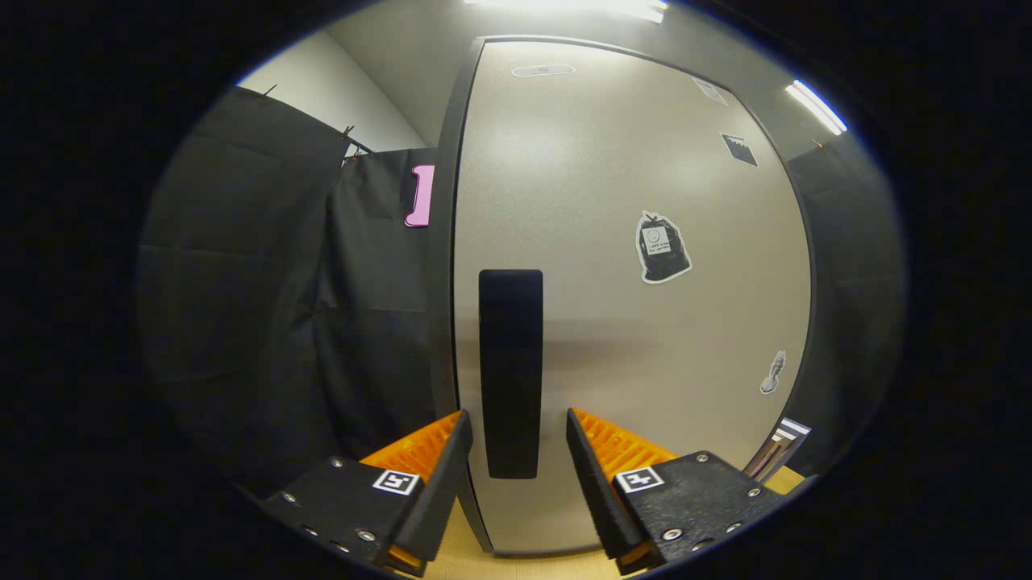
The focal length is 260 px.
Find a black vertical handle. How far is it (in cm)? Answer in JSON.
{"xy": [511, 371], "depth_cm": 13.8}
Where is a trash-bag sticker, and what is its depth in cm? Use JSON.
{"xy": [662, 247], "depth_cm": 14.9}
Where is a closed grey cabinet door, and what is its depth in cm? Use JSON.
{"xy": [629, 338], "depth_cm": 15.0}
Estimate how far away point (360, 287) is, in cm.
77.5
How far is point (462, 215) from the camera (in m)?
0.146
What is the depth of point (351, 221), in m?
0.817
